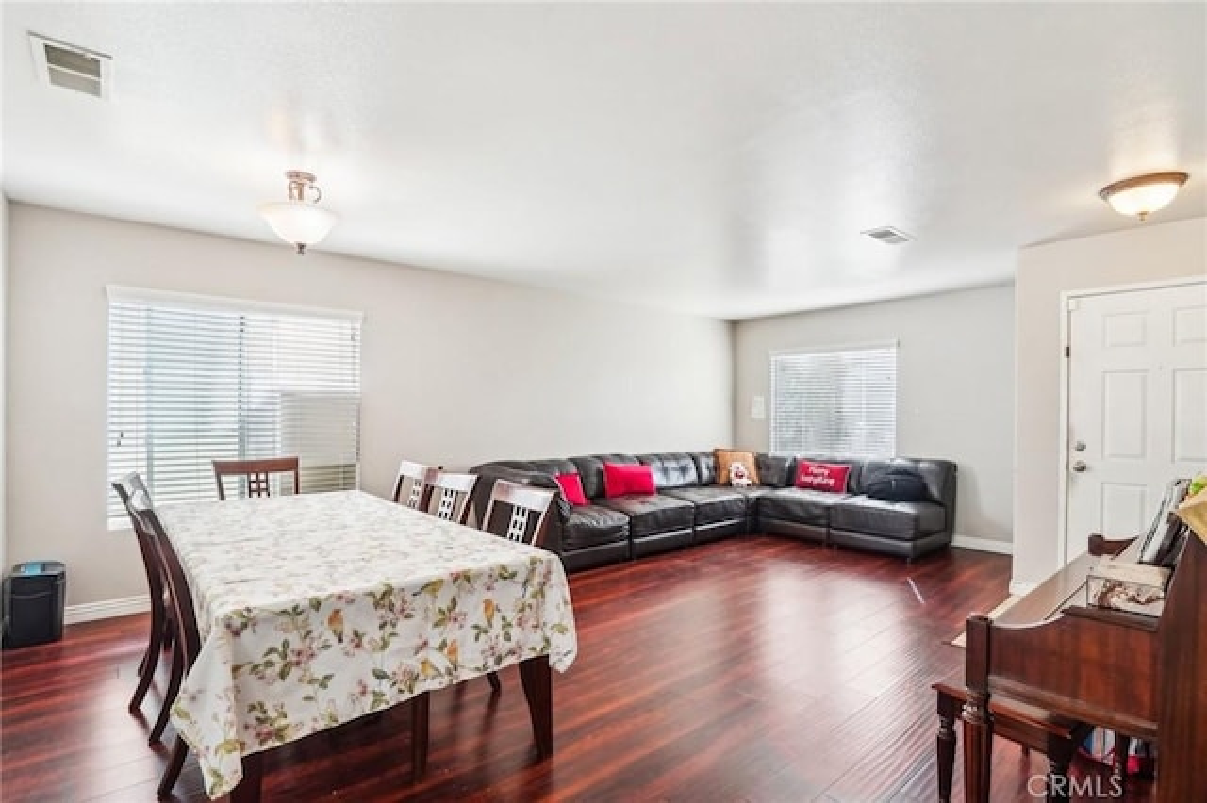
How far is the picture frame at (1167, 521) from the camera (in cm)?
165.5
